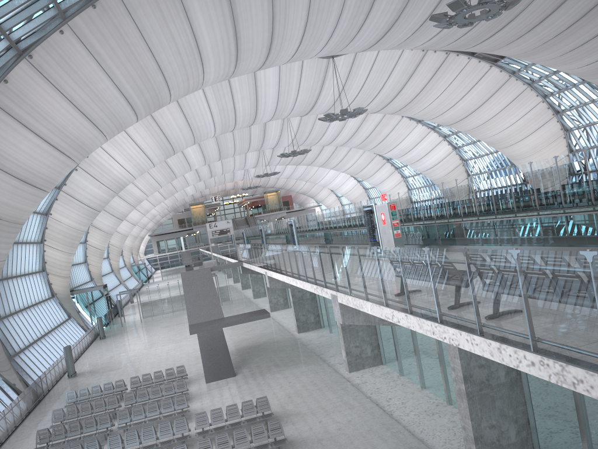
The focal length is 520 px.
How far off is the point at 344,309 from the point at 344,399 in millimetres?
8403

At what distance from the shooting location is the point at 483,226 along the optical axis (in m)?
14.0

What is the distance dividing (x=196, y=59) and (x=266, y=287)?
20.8 metres

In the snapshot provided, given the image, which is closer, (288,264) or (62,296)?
(288,264)

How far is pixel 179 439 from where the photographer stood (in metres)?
16.9

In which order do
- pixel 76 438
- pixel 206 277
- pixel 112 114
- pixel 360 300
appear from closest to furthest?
1. pixel 360 300
2. pixel 76 438
3. pixel 112 114
4. pixel 206 277

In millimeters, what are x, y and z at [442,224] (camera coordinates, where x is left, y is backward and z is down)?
(-4469, -16143, -9)

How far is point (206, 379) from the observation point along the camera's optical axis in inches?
969

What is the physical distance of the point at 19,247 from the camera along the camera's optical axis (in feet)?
116

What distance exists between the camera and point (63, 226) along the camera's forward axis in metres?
41.6

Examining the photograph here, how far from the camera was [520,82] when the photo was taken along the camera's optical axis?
154ft

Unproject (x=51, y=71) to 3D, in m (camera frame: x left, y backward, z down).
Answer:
(10.46, -21.86, -6.45)

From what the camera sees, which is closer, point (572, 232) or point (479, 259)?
point (479, 259)

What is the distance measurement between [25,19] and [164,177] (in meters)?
43.7

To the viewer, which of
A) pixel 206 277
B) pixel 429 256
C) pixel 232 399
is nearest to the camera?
pixel 429 256

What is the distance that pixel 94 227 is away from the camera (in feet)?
193

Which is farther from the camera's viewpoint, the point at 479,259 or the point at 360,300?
the point at 360,300

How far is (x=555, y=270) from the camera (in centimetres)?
470

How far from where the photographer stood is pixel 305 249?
1412cm

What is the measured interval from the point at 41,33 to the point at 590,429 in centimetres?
2224

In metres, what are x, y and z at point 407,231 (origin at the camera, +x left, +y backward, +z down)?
(-3.93, -18.70, 0.24)

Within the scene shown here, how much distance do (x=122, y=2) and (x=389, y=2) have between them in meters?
14.0

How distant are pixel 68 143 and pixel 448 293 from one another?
23.5 m
